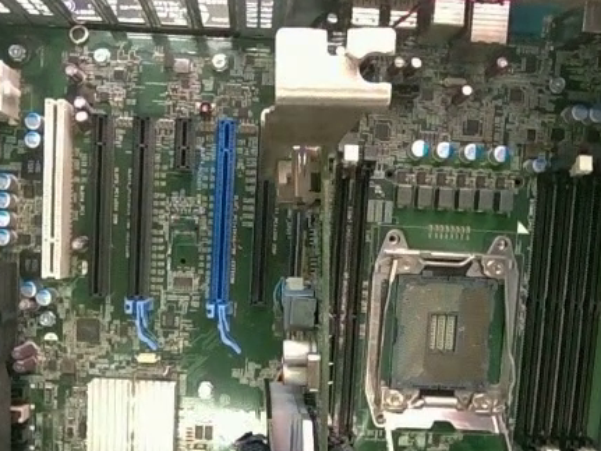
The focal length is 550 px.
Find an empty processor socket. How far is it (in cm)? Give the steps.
Location: (445, 330)
Opposite edges: (444, 275), (444, 388)
Span in the image = 388 - 275 = 113 px
Actual span ≈ 5.9 cm
Depth = focal length * actual span / span in the image = 550 * 5.9 / 113 = 28.7 cm
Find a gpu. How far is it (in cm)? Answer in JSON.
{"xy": [293, 434], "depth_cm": 13.8}
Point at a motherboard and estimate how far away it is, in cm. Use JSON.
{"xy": [166, 349], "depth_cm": 28.3}
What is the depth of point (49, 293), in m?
0.272
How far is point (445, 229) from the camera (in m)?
0.280
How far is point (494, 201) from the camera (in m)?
0.277
